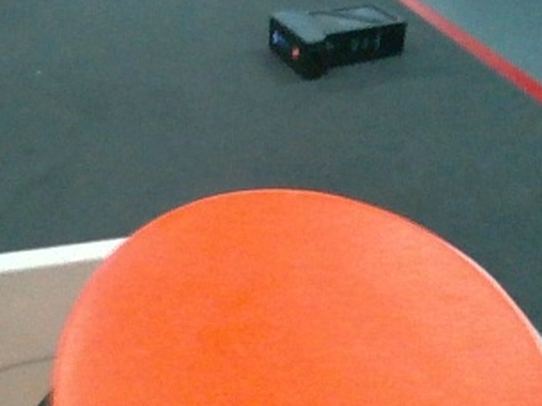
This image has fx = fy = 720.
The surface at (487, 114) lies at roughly 74 cm from the camera.
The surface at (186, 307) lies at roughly 7 cm from the camera.
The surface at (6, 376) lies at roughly 28 cm from the camera.
